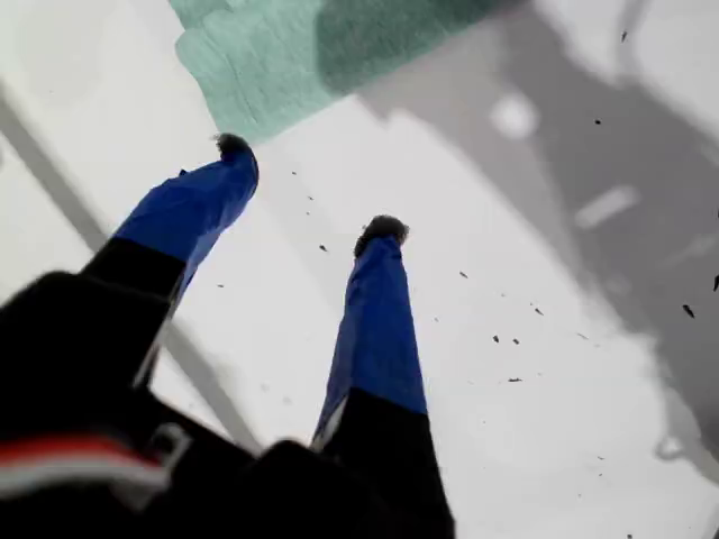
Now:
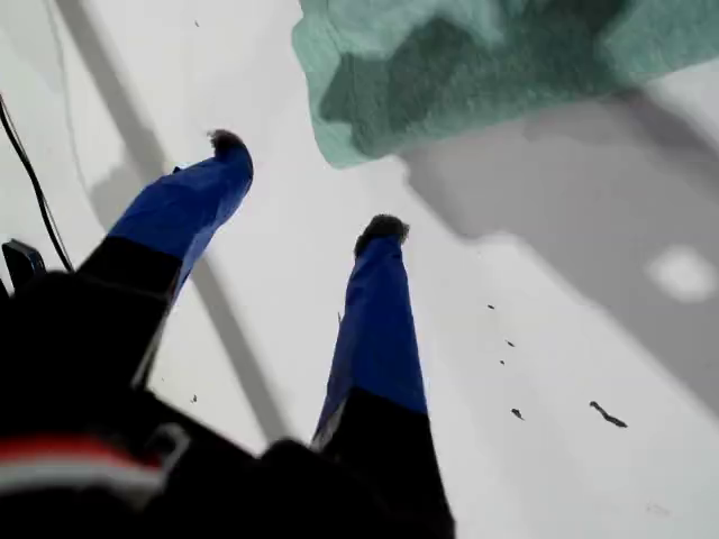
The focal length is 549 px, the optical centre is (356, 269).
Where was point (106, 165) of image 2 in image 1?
out of view
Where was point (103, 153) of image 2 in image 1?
out of view
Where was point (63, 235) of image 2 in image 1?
out of view
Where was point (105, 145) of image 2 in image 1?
out of view
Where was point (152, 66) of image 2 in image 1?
out of view
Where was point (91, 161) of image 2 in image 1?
out of view
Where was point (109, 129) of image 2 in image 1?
out of view
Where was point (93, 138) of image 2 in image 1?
out of view
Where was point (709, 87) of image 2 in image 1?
out of view
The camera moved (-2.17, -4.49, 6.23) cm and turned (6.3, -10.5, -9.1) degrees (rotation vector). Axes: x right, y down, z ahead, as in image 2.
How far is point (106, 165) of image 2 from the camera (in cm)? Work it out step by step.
Match in image 1: out of view, so can't triangulate
Depth ~ 30.4 cm
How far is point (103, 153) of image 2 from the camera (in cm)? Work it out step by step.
Match in image 1: out of view, so can't triangulate
Depth ~ 30.1 cm
